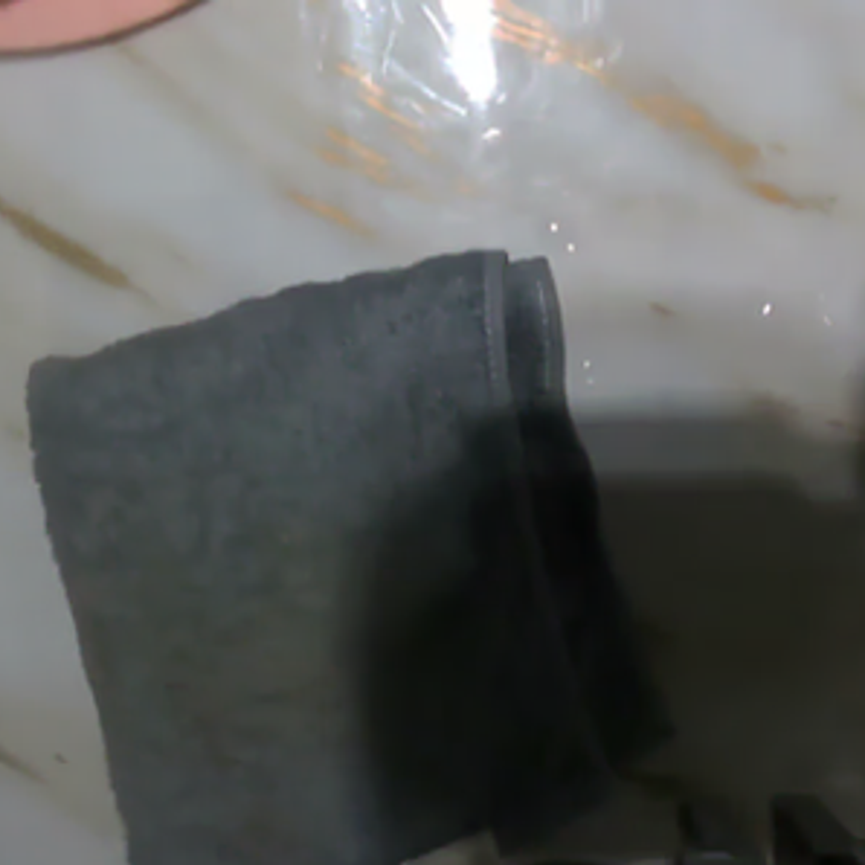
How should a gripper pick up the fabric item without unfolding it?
Pinch all of its layers together at a folded edge and lift gently.
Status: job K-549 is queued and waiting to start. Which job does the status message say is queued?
The queued job is K-549.
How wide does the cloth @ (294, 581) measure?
Approximately 6.4 in.
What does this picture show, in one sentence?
It shows a close view of a folded dark grey cloth on a shiny marble-patterned surface, partly in shadow.
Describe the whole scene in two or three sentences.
A folded dark grey cloth lies on a glossy white surface with gold and brown marble-style veins. A dark shadow falls across the right side of the cloth and the surface beside it. Bright light reflects off the surface at the top, and the edge of a pinkish object shows in the top left corner.
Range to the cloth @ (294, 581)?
Approximately 15.0 in.
